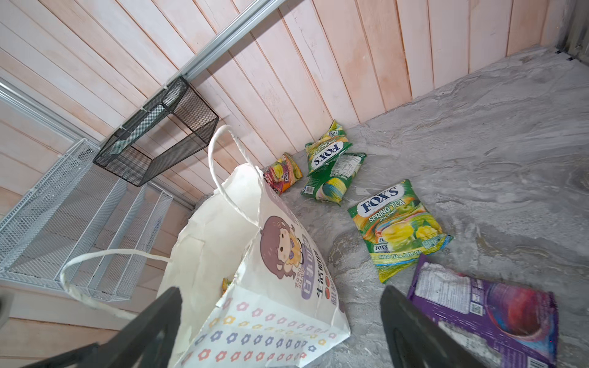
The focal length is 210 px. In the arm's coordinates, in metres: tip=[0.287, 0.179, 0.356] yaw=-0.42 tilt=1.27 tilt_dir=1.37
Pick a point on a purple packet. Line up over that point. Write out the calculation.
Purple packet: at (500, 318)
Where the gripper would land: (409, 353)
Offset right in the image ≈ 0.119 m
Offset up in the image ≈ 0.026 m
Image right, in the arm's axes = (cos(yaw), sin(yaw)) = (cos(-0.42), sin(-0.42)) = (0.913, -0.408)
Image up, in the arm's axes = (-sin(yaw), cos(yaw)) = (0.408, 0.913)
Move = offset right · image right + offset up · image up = 0.119 · (0.913, -0.408) + 0.026 · (0.408, 0.913) = (0.119, -0.025) m
New position = tip + move = (0.287, 0.179) + (0.119, -0.025) = (0.406, 0.154) m
Length of the move = √(0.119² + (-0.025)²) = 0.122 m
Lined up before the move (within 0.02 m)? 0.122 ≥ 0.02, so no
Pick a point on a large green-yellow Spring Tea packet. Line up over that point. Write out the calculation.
Large green-yellow Spring Tea packet: at (402, 233)
Where the gripper would land: (409, 353)
Offset right in the image ≈ 0.054 m (measured in the arm's xy plane; from this camera angle, the point appears left of the landing spot)
Offset up in the image ≈ 0.152 m
Image right, in the arm's axes = (cos(yaw), sin(yaw)) = (cos(-0.42), sin(-0.42)) = (0.913, -0.408)
Image up, in the arm's axes = (-sin(yaw), cos(yaw)) = (0.408, 0.913)
Move = offset right · image right + offset up · image up = 0.054 · (0.913, -0.408) + 0.152 · (0.408, 0.913) = (0.111, 0.117) m
New position = tip + move = (0.287, 0.179) + (0.111, 0.117) = (0.398, 0.296) m
Length of the move = √(0.111² + 0.117²) = 0.161 m
Lined up before the move (within 0.02 m)? 0.161 ≥ 0.02, so no
